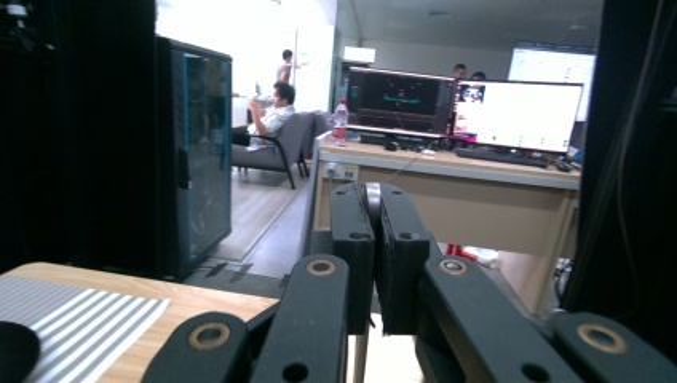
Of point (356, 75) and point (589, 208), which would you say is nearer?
point (589, 208)

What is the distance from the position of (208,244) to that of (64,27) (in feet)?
3.87

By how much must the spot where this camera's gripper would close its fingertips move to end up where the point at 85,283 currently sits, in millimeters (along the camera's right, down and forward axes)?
(-438, 150, 474)

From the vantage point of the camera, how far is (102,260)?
5.057 ft

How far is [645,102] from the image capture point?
1.07 meters

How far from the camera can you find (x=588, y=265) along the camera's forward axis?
3.969 feet

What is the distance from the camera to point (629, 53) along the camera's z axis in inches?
43.18

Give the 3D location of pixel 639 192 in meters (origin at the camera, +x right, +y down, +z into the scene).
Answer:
(0.965, 0.003, 1.098)

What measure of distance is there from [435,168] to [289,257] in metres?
1.05

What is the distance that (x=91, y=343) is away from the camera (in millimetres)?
459

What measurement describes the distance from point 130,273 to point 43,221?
15.77 inches

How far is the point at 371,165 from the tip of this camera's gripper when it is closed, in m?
1.56

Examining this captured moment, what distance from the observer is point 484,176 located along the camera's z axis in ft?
5.28

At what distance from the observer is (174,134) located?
145.0 cm

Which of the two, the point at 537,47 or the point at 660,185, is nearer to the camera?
the point at 660,185

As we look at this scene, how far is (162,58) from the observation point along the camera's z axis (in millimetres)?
1362

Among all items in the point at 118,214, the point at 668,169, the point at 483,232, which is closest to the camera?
the point at 668,169

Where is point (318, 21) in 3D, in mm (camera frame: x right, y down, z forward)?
(-235, -2145, 4365)

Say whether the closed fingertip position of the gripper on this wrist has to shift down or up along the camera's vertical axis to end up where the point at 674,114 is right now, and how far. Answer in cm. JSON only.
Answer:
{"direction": "up", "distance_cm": 23.6}

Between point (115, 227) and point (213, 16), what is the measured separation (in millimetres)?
3003

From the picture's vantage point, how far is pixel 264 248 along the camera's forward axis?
2.24 meters

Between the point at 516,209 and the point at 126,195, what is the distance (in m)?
1.75

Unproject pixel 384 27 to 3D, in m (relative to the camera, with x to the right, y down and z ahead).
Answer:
(0.602, -2.103, 4.447)

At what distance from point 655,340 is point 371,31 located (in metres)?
4.29

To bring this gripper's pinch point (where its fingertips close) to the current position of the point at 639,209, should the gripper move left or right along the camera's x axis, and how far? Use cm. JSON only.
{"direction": "right", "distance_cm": 95.7}

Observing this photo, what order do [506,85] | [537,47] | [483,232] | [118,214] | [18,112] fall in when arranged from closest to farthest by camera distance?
[18,112] → [118,214] → [483,232] → [506,85] → [537,47]

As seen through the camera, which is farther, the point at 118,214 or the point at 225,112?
the point at 225,112
